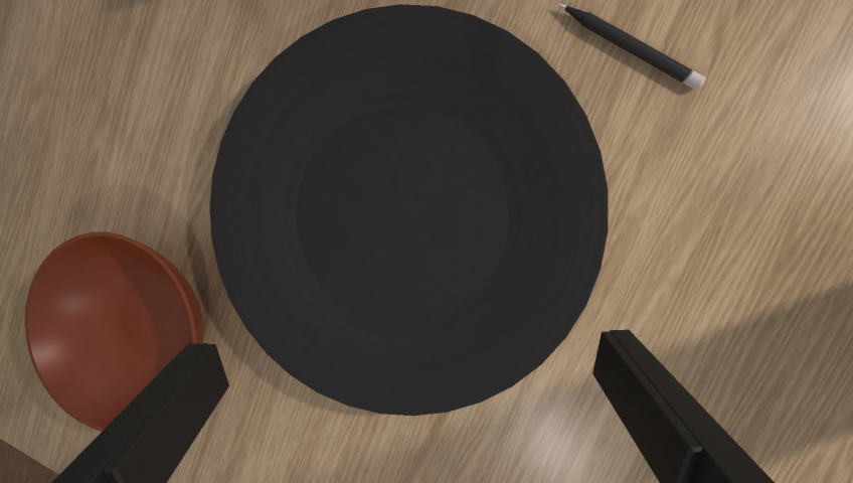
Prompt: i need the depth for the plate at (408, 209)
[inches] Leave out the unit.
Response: 9.6

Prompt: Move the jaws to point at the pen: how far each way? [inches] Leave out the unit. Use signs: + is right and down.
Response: 5.3, -3.7

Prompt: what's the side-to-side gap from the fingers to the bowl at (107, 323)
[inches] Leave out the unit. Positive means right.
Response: -10.2

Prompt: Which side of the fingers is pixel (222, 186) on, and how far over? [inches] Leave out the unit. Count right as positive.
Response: -5.4

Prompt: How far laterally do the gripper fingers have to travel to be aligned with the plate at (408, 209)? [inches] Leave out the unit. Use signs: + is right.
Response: -0.2

